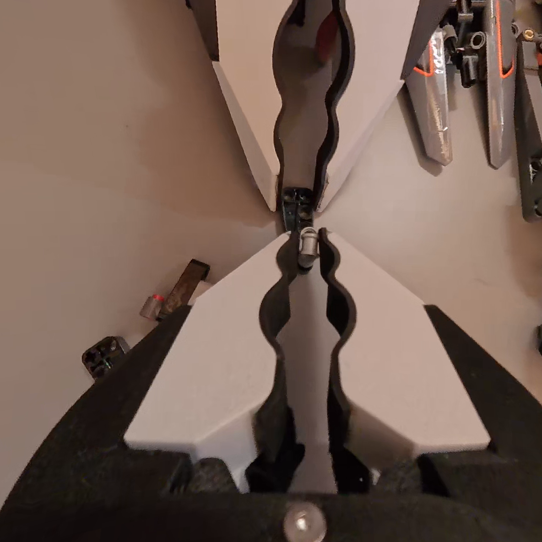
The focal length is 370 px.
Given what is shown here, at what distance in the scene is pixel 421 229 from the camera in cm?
17.4

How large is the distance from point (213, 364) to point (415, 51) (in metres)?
0.122

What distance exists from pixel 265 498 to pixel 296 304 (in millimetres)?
118

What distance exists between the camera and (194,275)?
6.38 inches

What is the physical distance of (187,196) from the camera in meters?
0.178

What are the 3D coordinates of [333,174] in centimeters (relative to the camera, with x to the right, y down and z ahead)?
(2.7, -4.0, 15.0)

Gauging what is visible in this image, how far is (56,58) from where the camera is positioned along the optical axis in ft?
0.626

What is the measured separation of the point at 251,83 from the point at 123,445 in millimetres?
117

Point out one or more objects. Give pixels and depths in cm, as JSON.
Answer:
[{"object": "light grey pin connector", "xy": [308, 245], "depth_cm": 14.8}, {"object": "pale table", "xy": [36, 68], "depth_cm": 19.0}]

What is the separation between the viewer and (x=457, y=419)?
6.4 cm

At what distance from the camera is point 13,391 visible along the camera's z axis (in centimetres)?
16.3

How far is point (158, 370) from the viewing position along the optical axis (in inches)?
3.12

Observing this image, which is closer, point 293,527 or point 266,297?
point 293,527

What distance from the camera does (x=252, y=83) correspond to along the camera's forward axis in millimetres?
131

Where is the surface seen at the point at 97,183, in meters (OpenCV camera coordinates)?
(-0.078, -0.041, 0.179)

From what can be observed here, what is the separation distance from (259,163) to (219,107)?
55 millimetres

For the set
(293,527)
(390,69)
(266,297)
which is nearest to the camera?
(293,527)
